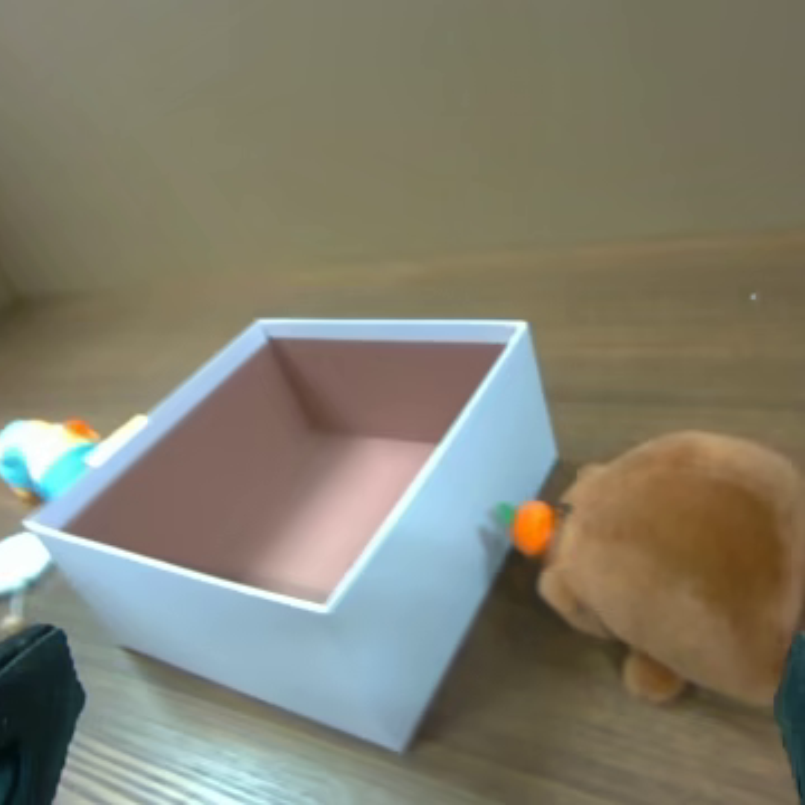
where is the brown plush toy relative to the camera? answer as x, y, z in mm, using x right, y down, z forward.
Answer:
84, 52, 247
